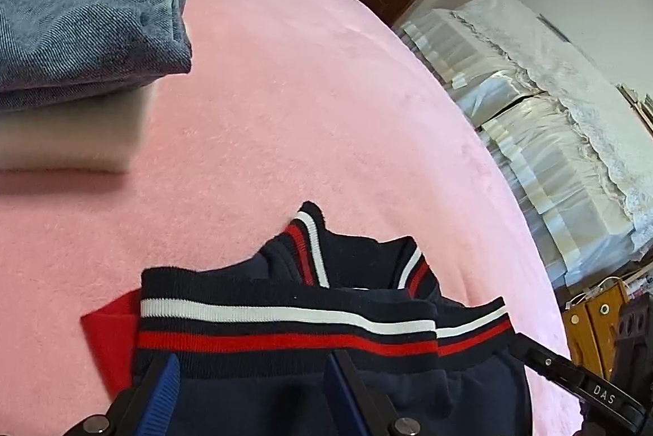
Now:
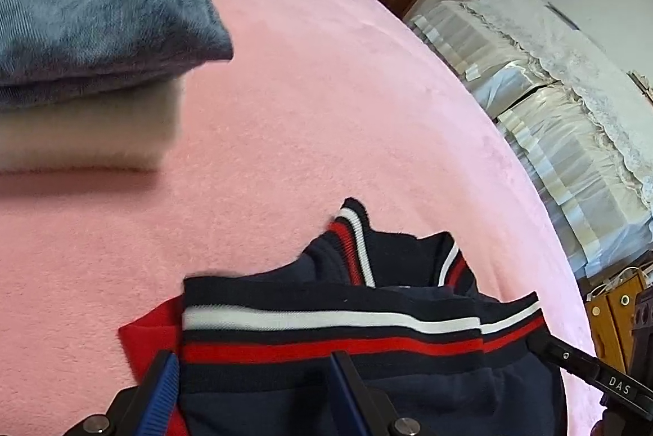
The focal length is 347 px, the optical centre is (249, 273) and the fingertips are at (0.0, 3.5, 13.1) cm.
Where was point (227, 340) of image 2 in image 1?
[181, 331]
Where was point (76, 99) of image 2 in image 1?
[52, 106]
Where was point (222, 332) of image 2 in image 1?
[176, 323]
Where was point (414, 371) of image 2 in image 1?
[361, 368]
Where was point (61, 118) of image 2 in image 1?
[37, 122]
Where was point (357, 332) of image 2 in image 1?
[305, 327]
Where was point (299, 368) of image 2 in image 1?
[248, 360]
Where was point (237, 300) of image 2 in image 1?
[194, 294]
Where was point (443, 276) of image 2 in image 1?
[404, 280]
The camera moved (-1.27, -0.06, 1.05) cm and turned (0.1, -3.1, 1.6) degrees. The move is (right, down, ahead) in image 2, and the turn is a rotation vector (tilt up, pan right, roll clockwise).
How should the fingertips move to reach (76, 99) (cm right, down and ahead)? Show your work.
Match in image 1: (52, 106)
Lens distortion: too large to triangulate
Depth: about 11.5 cm
Right of the camera: about -7.0 cm
Down from the camera: about -7.0 cm
From the fingertips = (right, down, depth) - fingertips = (-7.0, -7.0, 11.5) - (0.0, 3.5, 13.1) = (-7.0, -10.5, -1.6) cm
Between the fingers? no
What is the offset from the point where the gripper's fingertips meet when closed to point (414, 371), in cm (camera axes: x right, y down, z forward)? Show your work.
Match in image 1: (361, 368)
Lens distortion: too large to triangulate
Depth: about 14.8 cm
Right of the camera: about 7.9 cm
Down from the camera: about 4.7 cm
From the fingertips = (right, down, depth) - fingertips = (7.9, 4.7, 14.8) - (0.0, 3.5, 13.1) = (7.9, 1.2, 1.7) cm
Between the fingers? no
